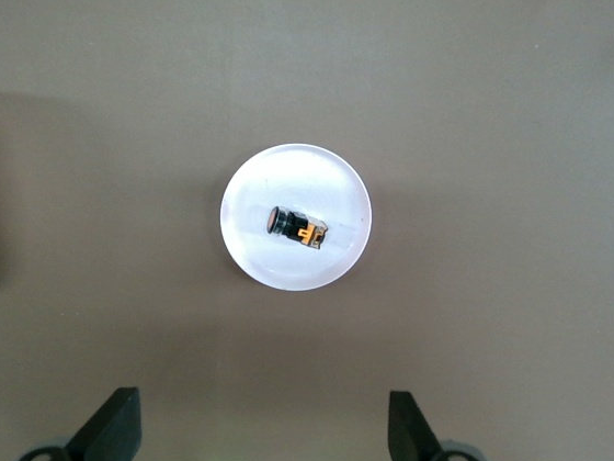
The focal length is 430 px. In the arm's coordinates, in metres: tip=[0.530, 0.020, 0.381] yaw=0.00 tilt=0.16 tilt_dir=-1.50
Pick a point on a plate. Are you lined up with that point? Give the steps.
Plate: at (305, 179)
Where the gripper would land: (280, 216)
Offset right in the picture ~ 0.031 m
Offset up in the picture ~ 0.040 m
Picture right, in the arm's axes = (cos(yaw), sin(yaw)) = (cos(0.00), sin(0.00)) = (1.000, 0.000)
Picture up, in the arm's axes = (-sin(yaw), cos(yaw)) = (0.000, 1.000)
Move = offset right * picture right + offset up * picture up = 0.031 * (1.000, 0.000) + 0.040 * (0.000, 1.000) = (0.031, 0.040) m
Target = tip + move = (0.530, 0.020) + (0.031, 0.040) = (0.561, 0.060) m
Length of the move = sqrt(0.031**2 + 0.040**2) = 0.051 m
Lined up (within 0.02 m)? 0.051 >= 0.02, so no
